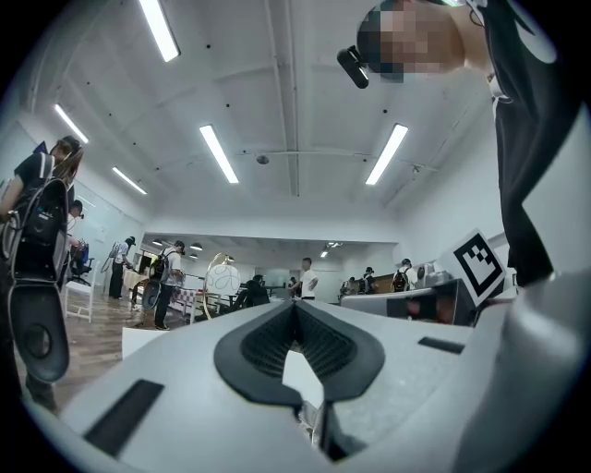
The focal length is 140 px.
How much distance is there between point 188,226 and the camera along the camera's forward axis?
3.540m

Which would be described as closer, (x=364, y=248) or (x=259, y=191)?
(x=259, y=191)

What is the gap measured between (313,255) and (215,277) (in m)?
4.976

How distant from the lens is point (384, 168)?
191.1 centimetres

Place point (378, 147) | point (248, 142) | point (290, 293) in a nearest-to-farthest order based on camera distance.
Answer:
point (378, 147) → point (248, 142) → point (290, 293)

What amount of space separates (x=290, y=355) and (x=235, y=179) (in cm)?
268.7

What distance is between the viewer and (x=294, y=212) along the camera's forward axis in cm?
353.5

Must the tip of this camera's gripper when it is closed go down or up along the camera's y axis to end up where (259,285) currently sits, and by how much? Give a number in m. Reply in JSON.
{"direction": "down", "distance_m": 0.941}

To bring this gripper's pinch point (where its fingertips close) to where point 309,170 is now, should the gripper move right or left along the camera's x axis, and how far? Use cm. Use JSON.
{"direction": "right", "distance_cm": 34.2}

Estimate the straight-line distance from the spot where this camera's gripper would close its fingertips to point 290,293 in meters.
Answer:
3.414

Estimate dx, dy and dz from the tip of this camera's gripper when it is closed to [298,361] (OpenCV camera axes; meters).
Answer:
(0.010, 0.436, 0.312)

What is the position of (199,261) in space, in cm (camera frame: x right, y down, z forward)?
(-433.1, 127.3, 556.0)

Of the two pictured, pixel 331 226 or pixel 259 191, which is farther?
pixel 259 191

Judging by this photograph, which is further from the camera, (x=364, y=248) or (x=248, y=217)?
(x=364, y=248)

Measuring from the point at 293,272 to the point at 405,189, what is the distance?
14.391 ft

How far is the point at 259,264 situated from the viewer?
17.202 ft

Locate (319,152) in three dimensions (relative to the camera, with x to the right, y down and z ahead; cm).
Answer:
(39.4, -128.8, 200.5)

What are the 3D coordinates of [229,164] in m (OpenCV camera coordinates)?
(-1.075, -1.151, 2.055)

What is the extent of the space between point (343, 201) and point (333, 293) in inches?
138.87

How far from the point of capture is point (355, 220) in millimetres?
3396

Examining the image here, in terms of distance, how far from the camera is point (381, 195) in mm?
3357

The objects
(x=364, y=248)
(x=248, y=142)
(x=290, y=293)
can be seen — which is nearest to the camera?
(x=248, y=142)

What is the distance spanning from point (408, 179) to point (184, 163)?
211.40 inches

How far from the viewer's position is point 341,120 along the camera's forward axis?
1850 millimetres

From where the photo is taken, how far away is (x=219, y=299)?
2646 millimetres

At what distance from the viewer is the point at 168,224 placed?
360.9cm

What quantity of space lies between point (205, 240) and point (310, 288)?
5.048 m
